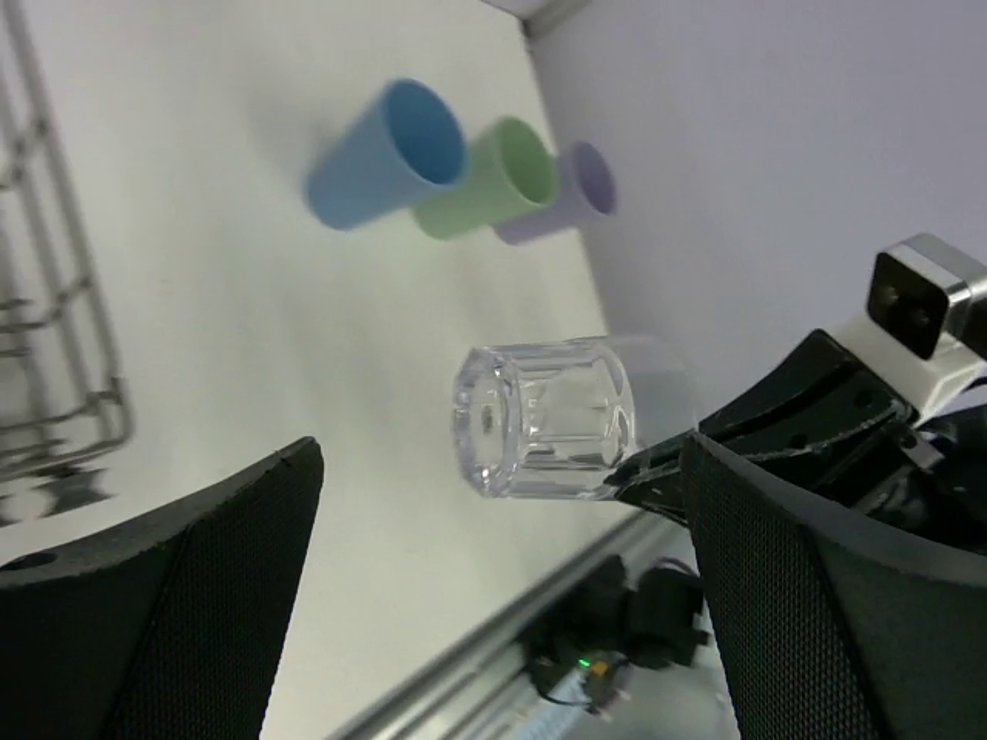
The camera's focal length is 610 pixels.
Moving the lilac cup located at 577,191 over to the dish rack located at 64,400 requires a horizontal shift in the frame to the left.
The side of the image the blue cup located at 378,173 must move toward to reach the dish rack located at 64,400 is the left.
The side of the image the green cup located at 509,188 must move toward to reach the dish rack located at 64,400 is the left.
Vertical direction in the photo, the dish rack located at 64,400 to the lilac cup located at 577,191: up.
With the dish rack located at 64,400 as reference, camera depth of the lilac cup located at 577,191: farther.
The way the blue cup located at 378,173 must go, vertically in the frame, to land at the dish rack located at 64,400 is down.
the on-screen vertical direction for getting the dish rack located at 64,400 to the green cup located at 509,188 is up
